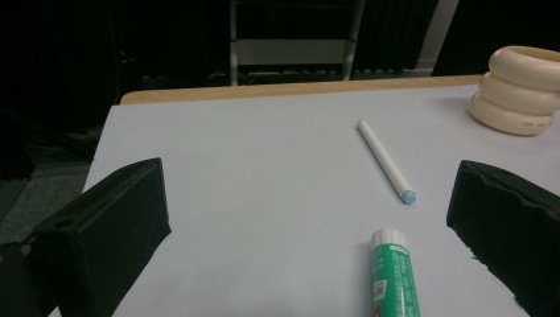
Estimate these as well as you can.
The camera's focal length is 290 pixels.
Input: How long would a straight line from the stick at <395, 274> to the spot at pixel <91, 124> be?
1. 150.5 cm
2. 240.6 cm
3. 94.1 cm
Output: 1
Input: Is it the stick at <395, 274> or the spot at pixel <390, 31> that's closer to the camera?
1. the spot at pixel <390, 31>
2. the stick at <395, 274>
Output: 2
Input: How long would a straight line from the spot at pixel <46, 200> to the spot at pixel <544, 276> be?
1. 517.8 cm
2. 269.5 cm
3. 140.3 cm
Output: 3
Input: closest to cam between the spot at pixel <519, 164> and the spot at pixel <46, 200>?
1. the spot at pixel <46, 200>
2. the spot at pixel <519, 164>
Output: 2
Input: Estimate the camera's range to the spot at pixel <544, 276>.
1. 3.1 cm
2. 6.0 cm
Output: 2
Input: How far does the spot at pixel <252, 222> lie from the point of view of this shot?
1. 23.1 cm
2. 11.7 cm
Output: 1
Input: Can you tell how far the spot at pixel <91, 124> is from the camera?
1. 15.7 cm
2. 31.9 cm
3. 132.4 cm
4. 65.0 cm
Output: 3
